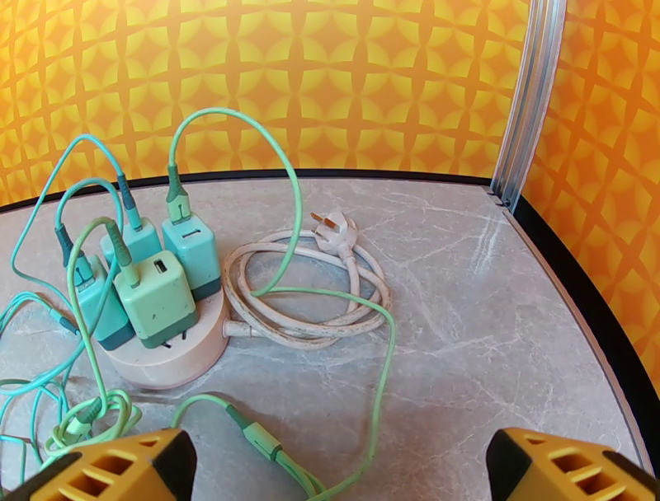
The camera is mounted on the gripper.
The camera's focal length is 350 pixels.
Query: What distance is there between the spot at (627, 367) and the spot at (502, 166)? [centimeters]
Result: about 33.7 cm
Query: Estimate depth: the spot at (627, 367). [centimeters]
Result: about 23.1 cm
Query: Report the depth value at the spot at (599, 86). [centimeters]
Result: about 26.4 cm
